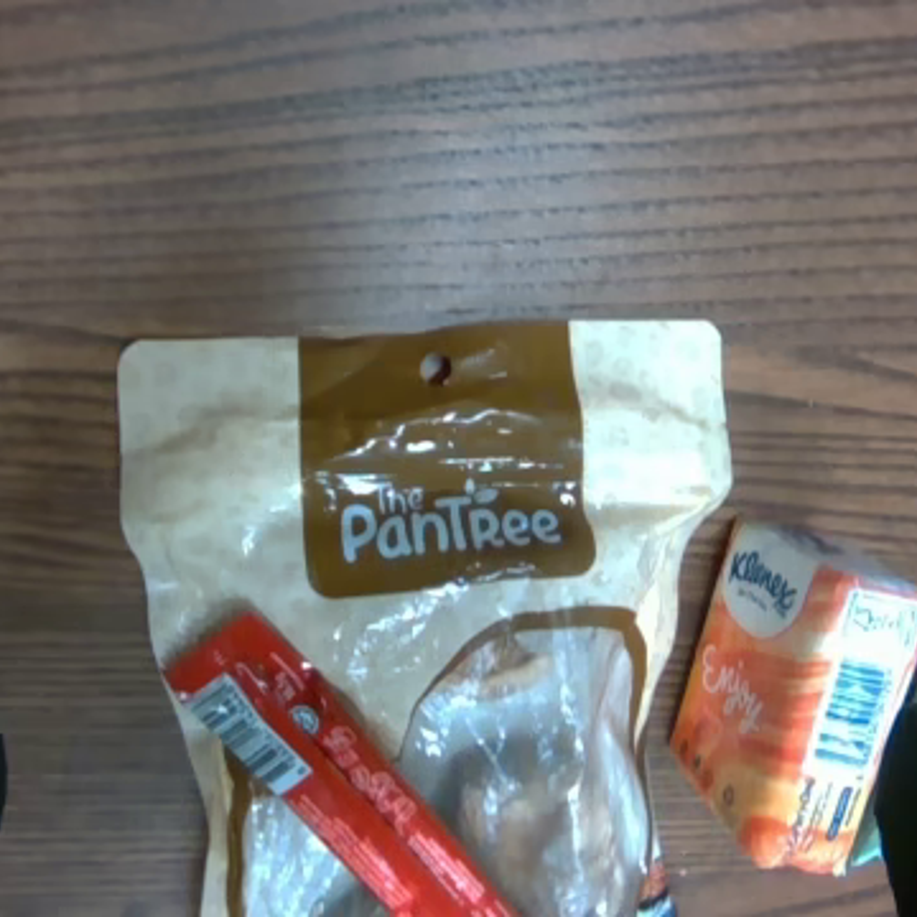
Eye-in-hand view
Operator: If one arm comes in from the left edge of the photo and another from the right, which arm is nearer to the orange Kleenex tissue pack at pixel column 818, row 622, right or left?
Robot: Right
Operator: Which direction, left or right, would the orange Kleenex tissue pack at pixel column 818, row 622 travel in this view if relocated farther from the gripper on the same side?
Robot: Right
